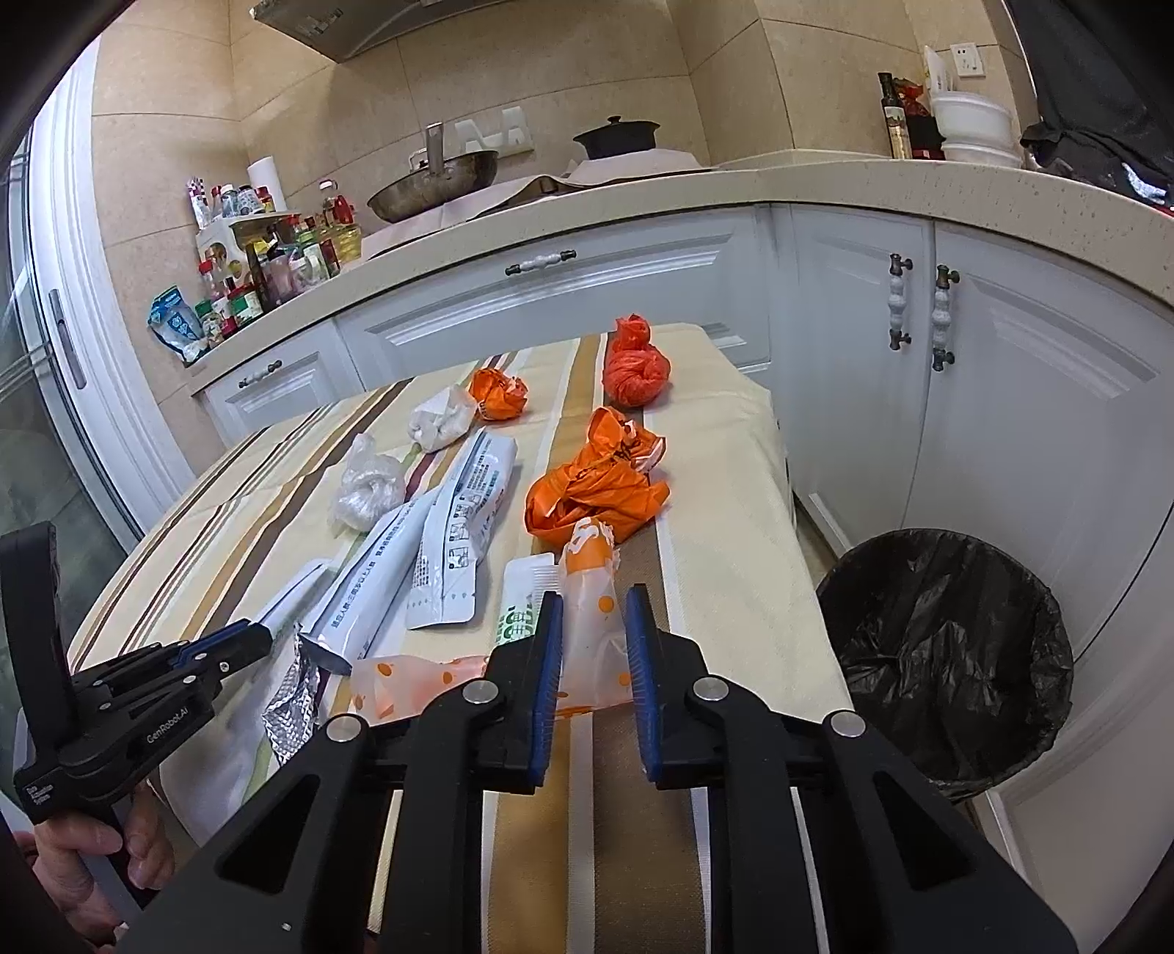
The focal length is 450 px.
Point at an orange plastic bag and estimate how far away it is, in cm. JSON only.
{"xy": [637, 369], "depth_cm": 29.6}
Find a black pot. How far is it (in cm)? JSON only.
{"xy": [617, 137], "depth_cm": 74.1}
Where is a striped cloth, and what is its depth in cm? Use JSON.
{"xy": [601, 862], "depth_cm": 9.7}
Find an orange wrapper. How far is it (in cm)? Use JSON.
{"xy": [499, 395], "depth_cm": 33.3}
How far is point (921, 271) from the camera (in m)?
0.353
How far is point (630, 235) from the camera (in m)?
0.656
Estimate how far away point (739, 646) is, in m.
0.149
